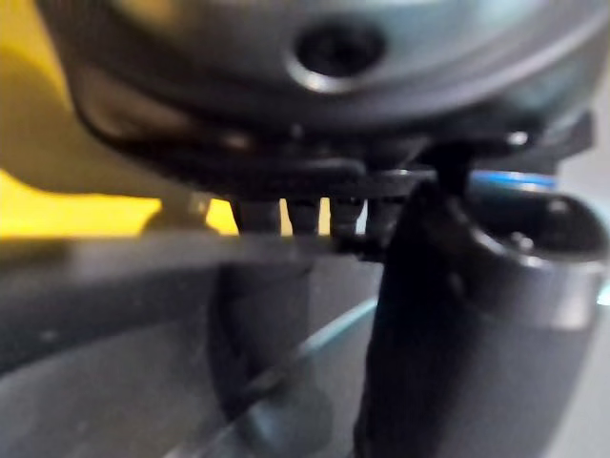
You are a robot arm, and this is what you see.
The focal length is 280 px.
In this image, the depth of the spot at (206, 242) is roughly 10.5 centimeters.
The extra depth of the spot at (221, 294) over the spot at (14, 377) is 5.2 centimeters.
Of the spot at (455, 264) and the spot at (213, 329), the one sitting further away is the spot at (213, 329).
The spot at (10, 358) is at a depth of 6.2 centimeters.
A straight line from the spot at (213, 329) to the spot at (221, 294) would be 1.4 centimeters long.
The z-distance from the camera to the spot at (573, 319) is 4.2 centimeters.
